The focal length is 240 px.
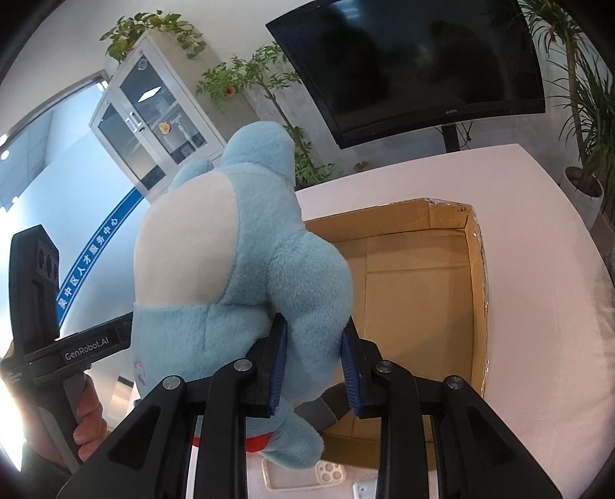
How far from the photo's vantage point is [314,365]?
101 mm

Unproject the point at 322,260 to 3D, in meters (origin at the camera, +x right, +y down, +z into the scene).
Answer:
(0.006, 0.000, 0.104)

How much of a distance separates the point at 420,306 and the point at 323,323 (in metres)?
0.273

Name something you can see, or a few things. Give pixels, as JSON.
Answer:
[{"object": "phone case", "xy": [327, 474]}]

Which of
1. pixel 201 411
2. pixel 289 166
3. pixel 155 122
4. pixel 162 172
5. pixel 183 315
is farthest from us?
pixel 162 172

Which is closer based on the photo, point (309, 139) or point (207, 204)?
point (207, 204)

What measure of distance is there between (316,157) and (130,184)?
1.211 metres

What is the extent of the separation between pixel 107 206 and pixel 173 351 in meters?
1.574

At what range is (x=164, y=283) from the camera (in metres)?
0.095

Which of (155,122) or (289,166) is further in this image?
(155,122)

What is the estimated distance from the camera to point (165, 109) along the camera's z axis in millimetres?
829

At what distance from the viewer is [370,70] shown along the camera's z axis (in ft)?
2.205

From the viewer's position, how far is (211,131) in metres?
0.882

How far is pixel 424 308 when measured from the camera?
31.5 cm

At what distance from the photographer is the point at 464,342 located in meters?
0.268

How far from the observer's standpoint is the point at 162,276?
9.5cm

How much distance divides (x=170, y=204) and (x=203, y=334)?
6.6 cm

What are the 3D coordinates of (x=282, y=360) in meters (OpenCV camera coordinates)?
(-0.011, 0.042, 0.093)
